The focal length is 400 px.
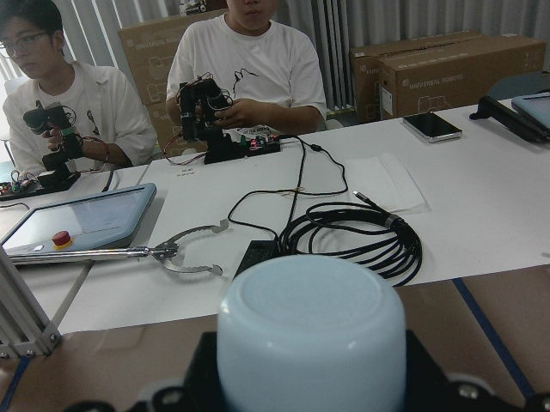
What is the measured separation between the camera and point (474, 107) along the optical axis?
1.027 meters

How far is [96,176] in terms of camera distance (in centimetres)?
107.0

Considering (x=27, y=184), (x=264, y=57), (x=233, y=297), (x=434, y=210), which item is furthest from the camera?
(x=264, y=57)

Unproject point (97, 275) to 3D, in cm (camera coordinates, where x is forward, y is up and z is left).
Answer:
(68.5, -12.0, 30.7)

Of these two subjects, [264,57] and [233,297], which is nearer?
[233,297]

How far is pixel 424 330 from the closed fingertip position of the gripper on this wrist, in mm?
270

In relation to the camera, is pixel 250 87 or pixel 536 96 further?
pixel 250 87

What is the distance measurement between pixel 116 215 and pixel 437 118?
774 millimetres

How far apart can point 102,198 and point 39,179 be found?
28.7cm

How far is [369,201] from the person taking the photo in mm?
683

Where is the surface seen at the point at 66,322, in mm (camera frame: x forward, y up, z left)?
(598, -175, 315)

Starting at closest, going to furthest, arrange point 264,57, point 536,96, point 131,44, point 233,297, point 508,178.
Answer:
1. point 233,297
2. point 508,178
3. point 536,96
4. point 264,57
5. point 131,44

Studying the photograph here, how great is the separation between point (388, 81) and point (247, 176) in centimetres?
194.9

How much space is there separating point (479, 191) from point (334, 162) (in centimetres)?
30.7

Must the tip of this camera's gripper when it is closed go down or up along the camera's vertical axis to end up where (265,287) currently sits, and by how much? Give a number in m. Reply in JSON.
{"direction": "up", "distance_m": 0.032}

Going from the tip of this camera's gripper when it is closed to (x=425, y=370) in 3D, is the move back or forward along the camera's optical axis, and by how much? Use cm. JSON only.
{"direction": "back", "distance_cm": 3.8}

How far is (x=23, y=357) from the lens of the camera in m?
0.432

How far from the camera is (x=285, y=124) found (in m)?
1.307

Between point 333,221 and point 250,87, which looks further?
point 250,87

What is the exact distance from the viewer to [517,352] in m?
0.351

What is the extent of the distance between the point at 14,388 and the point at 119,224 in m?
0.381

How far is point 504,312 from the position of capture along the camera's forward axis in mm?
389

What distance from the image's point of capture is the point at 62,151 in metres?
1.019

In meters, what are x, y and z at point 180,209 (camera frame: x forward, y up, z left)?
(0.837, -0.006, 0.201)

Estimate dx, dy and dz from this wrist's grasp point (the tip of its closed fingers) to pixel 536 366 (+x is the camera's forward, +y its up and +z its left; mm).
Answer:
(177, -79, -209)

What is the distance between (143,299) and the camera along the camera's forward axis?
61.2 cm
